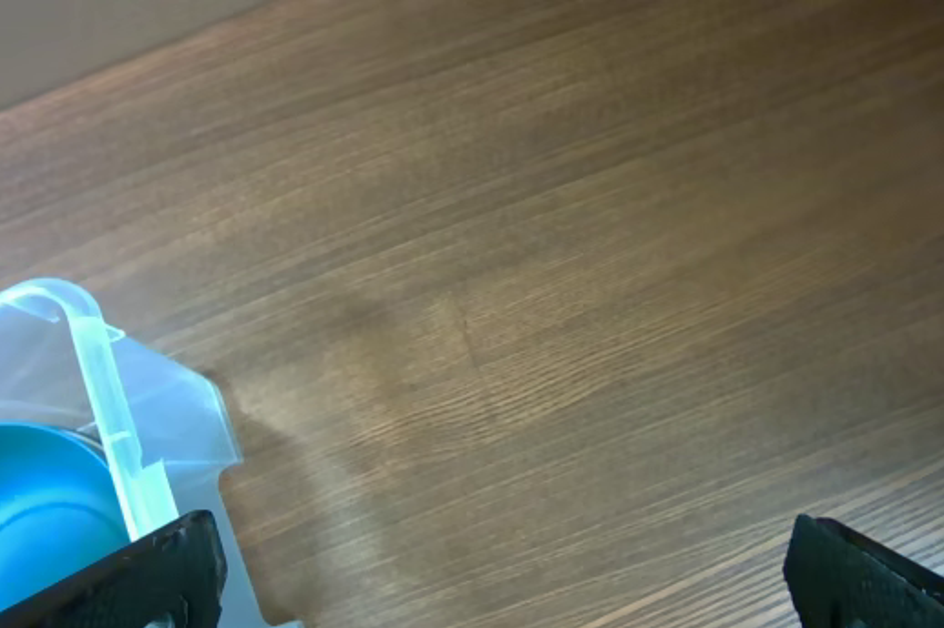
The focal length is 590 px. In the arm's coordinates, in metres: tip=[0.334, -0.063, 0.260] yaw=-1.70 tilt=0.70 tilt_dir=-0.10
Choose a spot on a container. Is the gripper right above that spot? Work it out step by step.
Container: pixel (44, 366)
Spot straight below the gripper: (532, 504)
Error right in the picture ≈ -0.259 m
Error up in the picture ≈ 0.068 m
Picture right, in the arm's axes = (cos(yaw), sin(yaw)) = (cos(-1.70), sin(-1.70)) = (-0.129, -0.992)
Picture up, in the arm's axes = (-sin(yaw), cos(yaw)) = (0.992, -0.129)
Move = error right * picture right + error up * picture up = -0.259 * (-0.129, -0.992) + 0.068 * (0.992, -0.129) = (0.101, 0.248) m
Target = tip + move = (0.334, -0.063) + (0.101, 0.248) = (0.435, 0.185) m
Length of the move = sqrt(0.101^2 + 0.248^2) = 0.268 m
Lined up (within 0.02 m)? 0.268 >= 0.02, so no
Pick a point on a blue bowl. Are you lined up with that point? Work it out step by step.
Blue bowl: pixel (33, 519)
Spot straight below the gripper: (532, 504)
Error right in the picture ≈ -0.302 m
Error up in the picture ≈ -0.013 m
Picture right, in the arm's axes = (cos(yaw), sin(yaw)) = (cos(-1.70), sin(-1.70)) = (-0.129, -0.992)
Picture up, in the arm's axes = (-sin(yaw), cos(yaw)) = (0.992, -0.129)
Move = error right * picture right + error up * picture up = -0.302 * (-0.129, -0.992) + (-0.013) * (0.992, -0.129) = (0.026, 0.301) m
Target = tip + move = (0.334, -0.063) + (0.026, 0.301) = (0.360, 0.238) m
Length of the move = sqrt(0.026^2 + 0.301^2) = 0.302 m
Lined up (within 0.02 m)? 0.302 >= 0.02, so no
